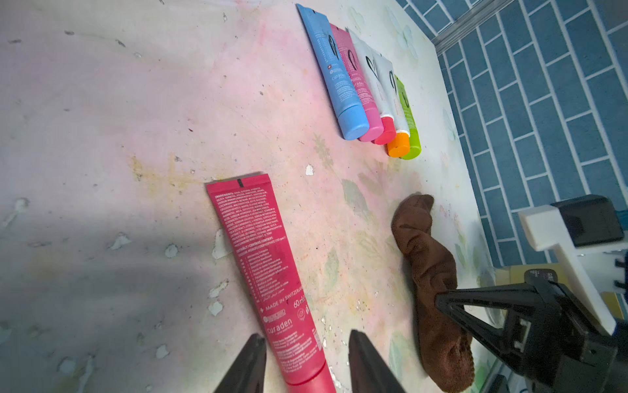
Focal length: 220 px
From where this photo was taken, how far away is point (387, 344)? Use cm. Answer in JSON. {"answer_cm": 22.1}
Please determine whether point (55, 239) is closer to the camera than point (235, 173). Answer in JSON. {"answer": true}
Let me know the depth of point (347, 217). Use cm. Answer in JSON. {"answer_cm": 22.3}
